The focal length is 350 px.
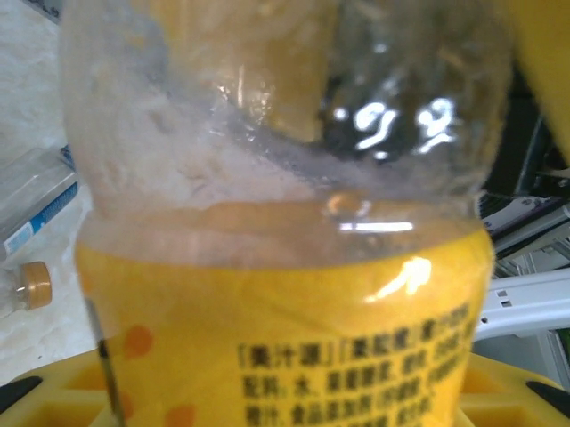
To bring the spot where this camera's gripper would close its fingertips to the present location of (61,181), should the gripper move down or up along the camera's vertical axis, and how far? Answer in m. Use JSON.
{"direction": "up", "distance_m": 0.074}

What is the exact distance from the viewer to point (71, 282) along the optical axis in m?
0.343

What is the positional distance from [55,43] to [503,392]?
0.630 meters

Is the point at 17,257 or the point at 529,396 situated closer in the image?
the point at 529,396

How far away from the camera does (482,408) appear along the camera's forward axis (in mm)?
58

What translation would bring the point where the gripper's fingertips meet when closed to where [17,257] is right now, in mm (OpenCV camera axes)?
(-251, 5, 237)

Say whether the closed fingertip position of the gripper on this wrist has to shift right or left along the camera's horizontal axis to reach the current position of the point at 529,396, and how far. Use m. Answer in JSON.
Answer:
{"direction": "right", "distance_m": 0.042}

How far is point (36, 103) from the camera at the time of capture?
1.407ft

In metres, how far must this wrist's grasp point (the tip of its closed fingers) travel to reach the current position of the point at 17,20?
0.615

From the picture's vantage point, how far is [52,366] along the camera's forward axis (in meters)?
0.068

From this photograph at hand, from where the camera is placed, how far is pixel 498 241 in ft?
2.098

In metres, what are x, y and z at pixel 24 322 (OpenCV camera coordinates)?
(-0.226, 0.094, 0.307)

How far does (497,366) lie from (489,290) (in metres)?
0.325

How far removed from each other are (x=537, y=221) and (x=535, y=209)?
21 millimetres

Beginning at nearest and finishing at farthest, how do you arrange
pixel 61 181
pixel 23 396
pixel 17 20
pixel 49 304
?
pixel 23 396, pixel 49 304, pixel 61 181, pixel 17 20

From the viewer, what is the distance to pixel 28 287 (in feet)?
0.952

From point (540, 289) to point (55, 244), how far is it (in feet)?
1.591

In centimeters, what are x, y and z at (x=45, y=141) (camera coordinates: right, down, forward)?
(-27.5, -8.8, 40.8)

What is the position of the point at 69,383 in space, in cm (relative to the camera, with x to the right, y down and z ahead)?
(-3.8, 3.0, 6.3)

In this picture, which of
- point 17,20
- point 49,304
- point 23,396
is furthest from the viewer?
point 17,20

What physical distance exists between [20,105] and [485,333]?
57.6 centimetres

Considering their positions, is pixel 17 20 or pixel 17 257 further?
pixel 17 20

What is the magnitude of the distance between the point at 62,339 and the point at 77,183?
6.21 inches

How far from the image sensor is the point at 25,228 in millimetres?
312

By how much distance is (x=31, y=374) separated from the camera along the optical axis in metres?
0.066

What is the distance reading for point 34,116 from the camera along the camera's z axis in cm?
41.8
